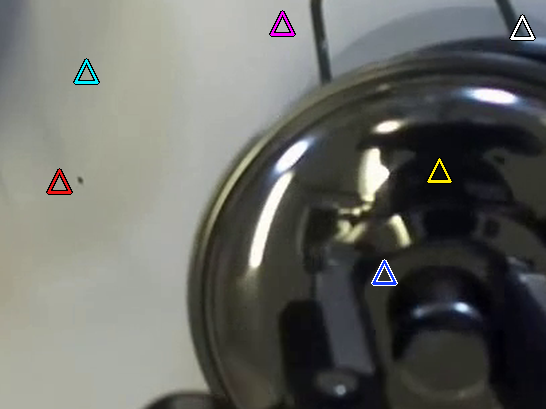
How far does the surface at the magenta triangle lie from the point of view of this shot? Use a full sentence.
Relative to the camera, the surface at the magenta triangle sits at a depth of 0.236 m.
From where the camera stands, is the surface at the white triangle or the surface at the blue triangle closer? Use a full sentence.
Looking at the surface at the white triangle and the surface at the blue triangle, what sits nearer the lens is the surface at the blue triangle.
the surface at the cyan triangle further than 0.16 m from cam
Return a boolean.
True
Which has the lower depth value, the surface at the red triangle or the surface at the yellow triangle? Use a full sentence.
Between the surface at the yellow triangle and the surface at the red triangle, the nearer to the camera turns out to be the surface at the yellow triangle.
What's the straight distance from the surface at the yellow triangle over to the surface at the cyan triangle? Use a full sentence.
The surface at the yellow triangle and the surface at the cyan triangle are 0.105 m apart.
